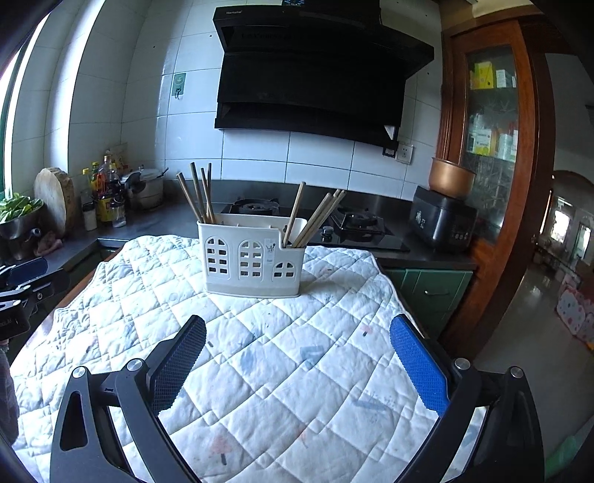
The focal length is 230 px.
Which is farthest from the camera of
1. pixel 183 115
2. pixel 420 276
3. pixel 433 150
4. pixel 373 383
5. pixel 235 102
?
pixel 433 150

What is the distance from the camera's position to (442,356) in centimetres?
6.9

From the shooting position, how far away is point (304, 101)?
0.867 meters

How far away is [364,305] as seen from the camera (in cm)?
43.9

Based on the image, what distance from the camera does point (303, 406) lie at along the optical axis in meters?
0.239

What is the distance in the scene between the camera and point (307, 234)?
0.381m

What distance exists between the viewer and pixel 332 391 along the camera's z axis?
26.3 cm

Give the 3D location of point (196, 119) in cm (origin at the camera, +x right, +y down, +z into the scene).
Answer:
(-50.1, -67.2, 93.5)

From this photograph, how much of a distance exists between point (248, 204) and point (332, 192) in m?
0.439

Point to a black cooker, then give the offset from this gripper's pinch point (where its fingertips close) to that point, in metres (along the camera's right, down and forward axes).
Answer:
(444, 221), offset (0.594, -0.164, 0.646)

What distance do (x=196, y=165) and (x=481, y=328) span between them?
5.429 ft

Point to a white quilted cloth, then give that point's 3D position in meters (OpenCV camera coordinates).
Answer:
(282, 357), at (-0.019, 0.152, 0.311)

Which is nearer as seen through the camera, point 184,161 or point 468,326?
point 468,326

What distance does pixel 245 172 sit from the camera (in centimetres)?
108.4

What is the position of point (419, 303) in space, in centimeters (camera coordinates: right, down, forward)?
(50.6, 20.6, 82.5)

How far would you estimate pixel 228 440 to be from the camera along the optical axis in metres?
0.182

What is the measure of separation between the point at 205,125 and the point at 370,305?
1.086 metres

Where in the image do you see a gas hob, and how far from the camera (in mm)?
(359, 233), 898 mm

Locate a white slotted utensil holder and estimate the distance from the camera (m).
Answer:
(253,260), 0.399 m

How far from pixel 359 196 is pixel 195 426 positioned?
1172 millimetres

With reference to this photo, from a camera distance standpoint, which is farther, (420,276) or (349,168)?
(349,168)
